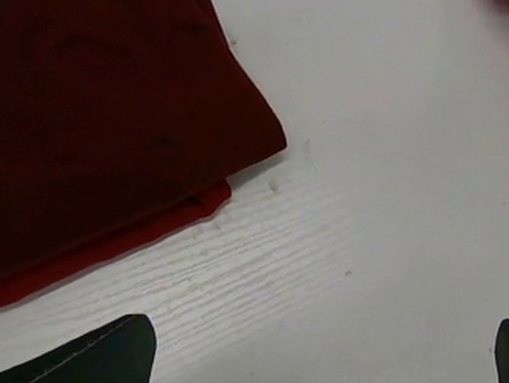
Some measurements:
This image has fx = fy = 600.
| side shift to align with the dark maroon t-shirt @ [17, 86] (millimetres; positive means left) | +144 |
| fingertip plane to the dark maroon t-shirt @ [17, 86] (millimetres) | 149 |
